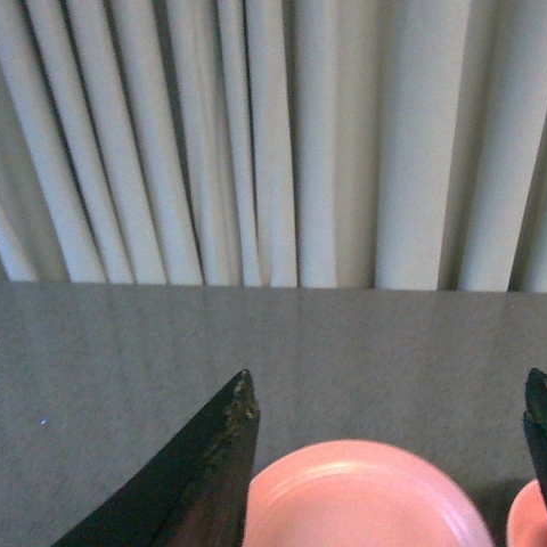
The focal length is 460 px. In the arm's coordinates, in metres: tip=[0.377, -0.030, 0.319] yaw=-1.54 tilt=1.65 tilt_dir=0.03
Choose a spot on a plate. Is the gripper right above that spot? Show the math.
Plate: pixel (336, 492)
Going straight down, the gripper lands: below the image
Error right in the image ≈ 0.004 m
Error up in the image ≈ 0.178 m
Image right, in the arm's axes = (cos(yaw), sin(yaw)) = (cos(-1.54), sin(-1.54)) = (0.031, -1.000)
Image up, in the arm's axes = (-sin(yaw), cos(yaw)) = (1.000, 0.031)
Move = error right * image right + error up * image up = 0.004 * (0.031, -1.000) + 0.178 * (1.000, 0.031) = (0.178, 0.002) m
New position = tip + move = (0.377, -0.030) + (0.178, 0.002) = (0.555, -0.028) m
Distance to move = sqrt(0.178^2 + 0.002^2) = 0.178 m
Lined up (within 0.02 m)? 0.178 >= 0.02, so no
